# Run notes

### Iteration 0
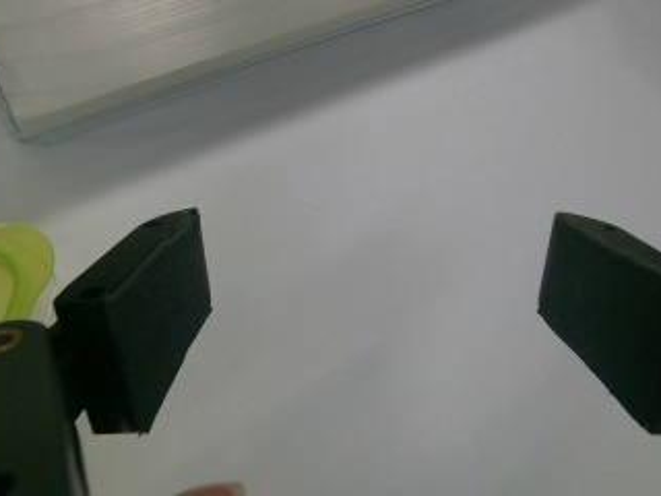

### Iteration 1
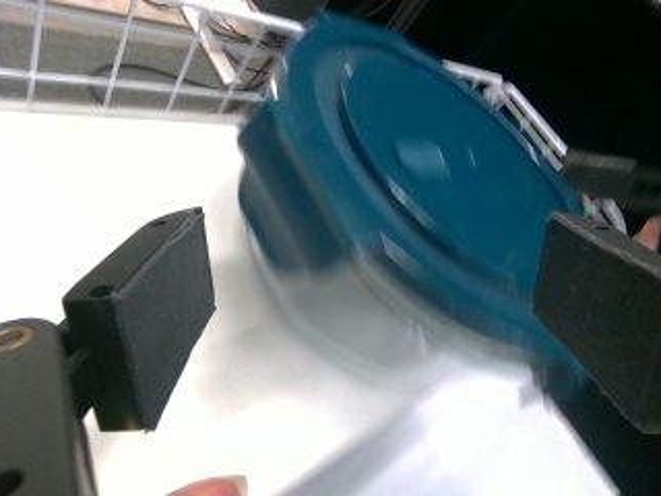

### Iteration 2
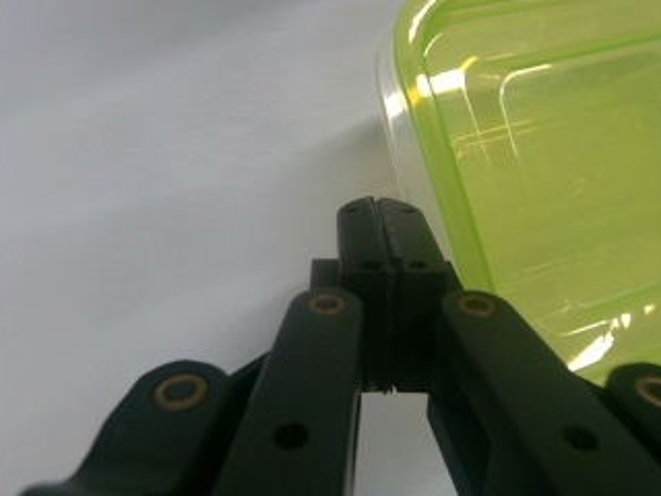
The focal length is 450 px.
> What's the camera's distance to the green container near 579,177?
0.17 meters.
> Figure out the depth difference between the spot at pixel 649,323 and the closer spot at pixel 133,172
0.03 meters.
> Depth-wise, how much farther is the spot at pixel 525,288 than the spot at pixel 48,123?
0.03 meters.
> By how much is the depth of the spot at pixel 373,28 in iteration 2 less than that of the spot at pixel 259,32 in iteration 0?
0.09 meters.
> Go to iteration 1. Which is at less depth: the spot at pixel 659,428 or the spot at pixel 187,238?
The spot at pixel 659,428.
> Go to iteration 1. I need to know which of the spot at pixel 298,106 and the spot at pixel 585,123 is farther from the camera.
The spot at pixel 585,123.
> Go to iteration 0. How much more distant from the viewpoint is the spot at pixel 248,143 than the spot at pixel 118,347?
0.16 meters.
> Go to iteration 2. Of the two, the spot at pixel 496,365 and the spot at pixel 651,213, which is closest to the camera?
The spot at pixel 496,365.
